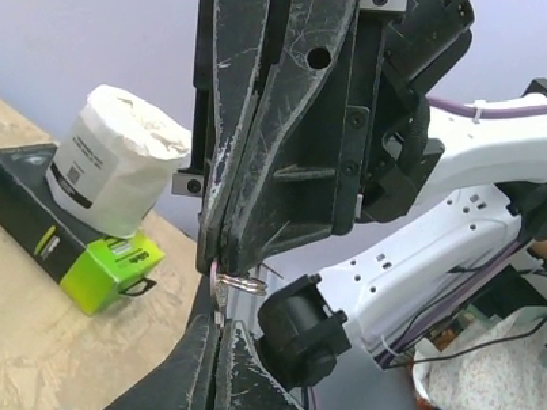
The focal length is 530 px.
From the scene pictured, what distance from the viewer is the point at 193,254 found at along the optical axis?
731mm

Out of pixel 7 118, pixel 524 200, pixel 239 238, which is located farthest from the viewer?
pixel 7 118

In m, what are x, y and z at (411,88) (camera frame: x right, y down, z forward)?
(0.075, -0.063, 0.296)

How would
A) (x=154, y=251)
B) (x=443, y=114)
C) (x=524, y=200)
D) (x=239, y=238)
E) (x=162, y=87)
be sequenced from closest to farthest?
(x=239, y=238) < (x=443, y=114) < (x=524, y=200) < (x=154, y=251) < (x=162, y=87)

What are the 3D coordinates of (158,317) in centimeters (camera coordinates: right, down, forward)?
(-12.8, 12.4, 57.4)

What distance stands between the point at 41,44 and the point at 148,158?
35.1cm

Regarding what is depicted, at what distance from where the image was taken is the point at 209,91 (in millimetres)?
212

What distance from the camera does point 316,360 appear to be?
0.486m

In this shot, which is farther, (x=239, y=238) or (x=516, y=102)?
(x=516, y=102)

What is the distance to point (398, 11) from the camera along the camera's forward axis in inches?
8.00

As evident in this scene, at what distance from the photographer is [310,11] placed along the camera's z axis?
0.184 m

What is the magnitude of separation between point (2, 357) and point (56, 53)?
46.2 cm

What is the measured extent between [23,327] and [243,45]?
36.3 cm

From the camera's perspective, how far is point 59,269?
1.634 feet

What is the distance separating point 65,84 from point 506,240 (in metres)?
0.591

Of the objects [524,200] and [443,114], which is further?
[524,200]

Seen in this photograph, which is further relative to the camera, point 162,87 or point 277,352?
point 162,87

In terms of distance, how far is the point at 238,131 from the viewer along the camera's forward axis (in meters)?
0.160

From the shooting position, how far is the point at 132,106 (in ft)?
1.717

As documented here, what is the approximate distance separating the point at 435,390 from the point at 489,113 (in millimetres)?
545

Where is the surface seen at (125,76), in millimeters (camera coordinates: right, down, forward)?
(-203, -175, 729)

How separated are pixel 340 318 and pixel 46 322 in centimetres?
26.6

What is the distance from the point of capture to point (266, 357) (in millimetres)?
518
